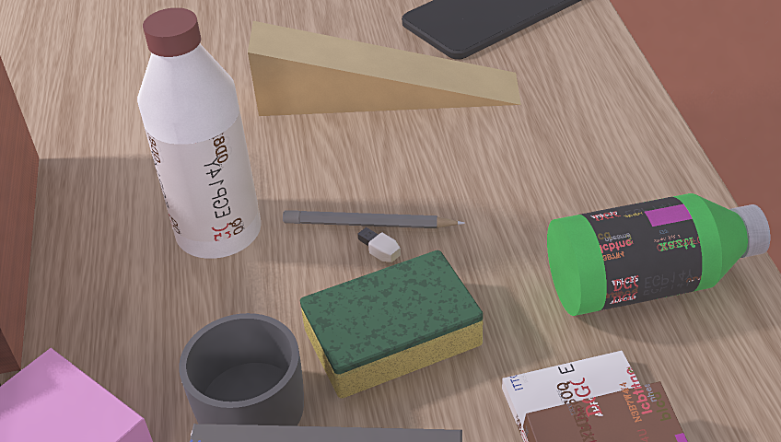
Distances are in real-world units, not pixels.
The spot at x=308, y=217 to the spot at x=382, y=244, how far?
Roughly 2.3 in
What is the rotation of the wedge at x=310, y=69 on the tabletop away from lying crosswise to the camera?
Roughly 0°
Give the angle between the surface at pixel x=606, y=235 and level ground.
Roughly 14°
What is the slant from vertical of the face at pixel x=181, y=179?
Roughly 0°
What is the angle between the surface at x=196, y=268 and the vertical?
Roughly 90°
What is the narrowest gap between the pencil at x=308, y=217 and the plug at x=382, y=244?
Roughly 0.3 in
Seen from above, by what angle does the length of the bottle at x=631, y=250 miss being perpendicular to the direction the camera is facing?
Roughly 12°
